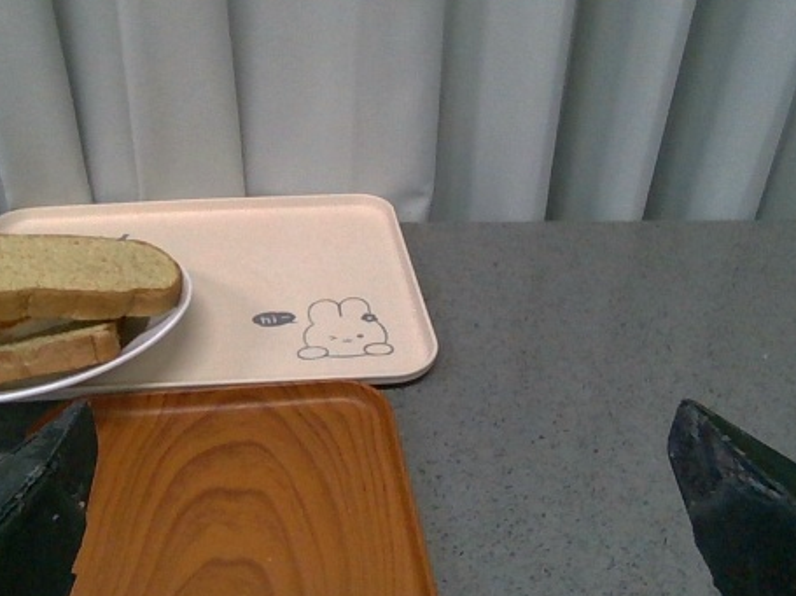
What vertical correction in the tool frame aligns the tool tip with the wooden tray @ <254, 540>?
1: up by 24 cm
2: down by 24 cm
2
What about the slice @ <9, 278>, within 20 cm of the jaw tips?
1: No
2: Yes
1
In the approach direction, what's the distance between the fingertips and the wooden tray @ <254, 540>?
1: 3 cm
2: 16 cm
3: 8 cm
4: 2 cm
2
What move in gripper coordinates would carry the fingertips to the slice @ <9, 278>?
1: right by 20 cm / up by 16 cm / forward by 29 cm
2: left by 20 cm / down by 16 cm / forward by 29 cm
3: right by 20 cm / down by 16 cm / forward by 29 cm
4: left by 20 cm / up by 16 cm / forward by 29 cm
2
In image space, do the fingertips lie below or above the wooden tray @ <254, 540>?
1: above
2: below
1
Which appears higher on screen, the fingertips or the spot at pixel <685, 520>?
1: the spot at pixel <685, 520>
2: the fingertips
2
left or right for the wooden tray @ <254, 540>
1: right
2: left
2
